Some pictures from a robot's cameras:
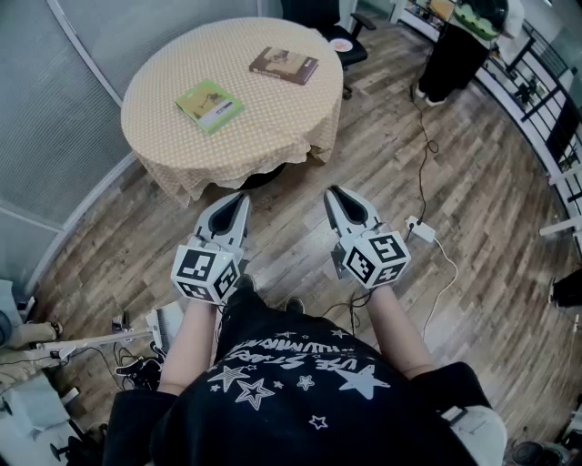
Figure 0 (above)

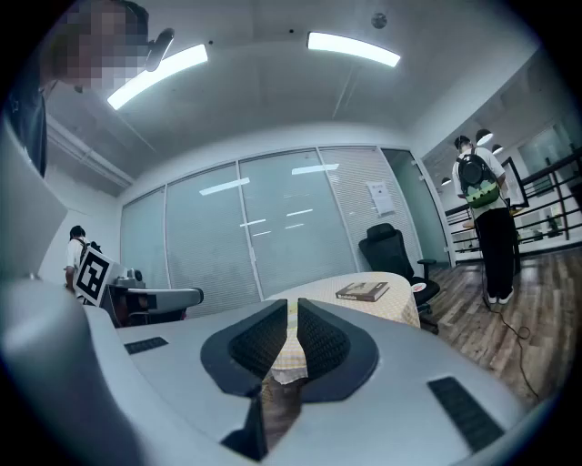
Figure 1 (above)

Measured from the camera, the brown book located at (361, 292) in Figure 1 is 0.59 metres away.
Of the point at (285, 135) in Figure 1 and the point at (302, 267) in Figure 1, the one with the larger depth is the point at (285, 135) in Figure 1.
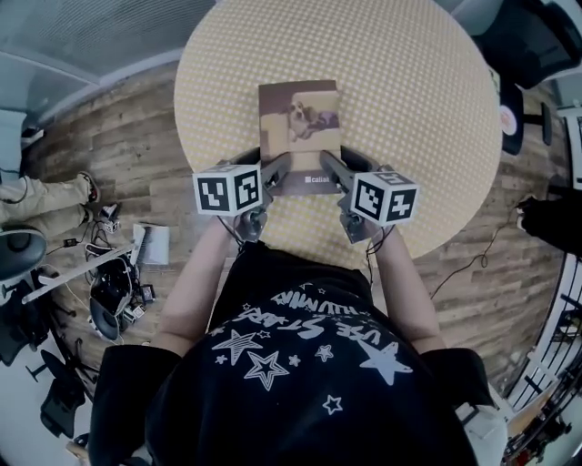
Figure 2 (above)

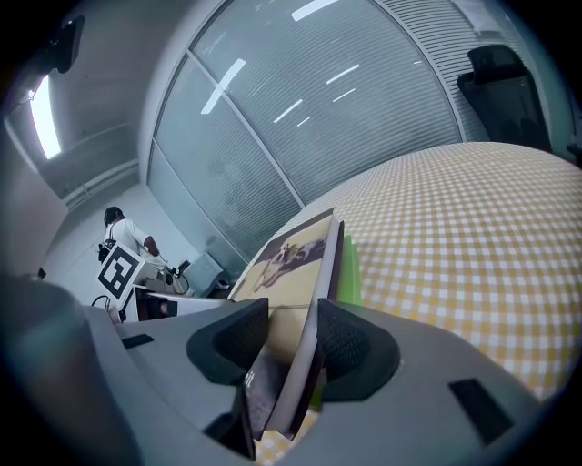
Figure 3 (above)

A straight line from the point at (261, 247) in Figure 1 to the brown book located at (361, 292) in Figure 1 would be 1.07 metres long.
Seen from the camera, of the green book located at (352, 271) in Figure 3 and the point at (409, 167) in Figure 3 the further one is the point at (409, 167) in Figure 3.
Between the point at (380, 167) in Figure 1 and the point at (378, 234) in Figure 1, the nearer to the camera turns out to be the point at (378, 234) in Figure 1.
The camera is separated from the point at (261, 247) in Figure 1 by 1.42 metres.
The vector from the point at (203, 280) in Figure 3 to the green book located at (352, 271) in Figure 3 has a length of 2.41 metres.
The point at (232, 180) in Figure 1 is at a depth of 1.54 metres.
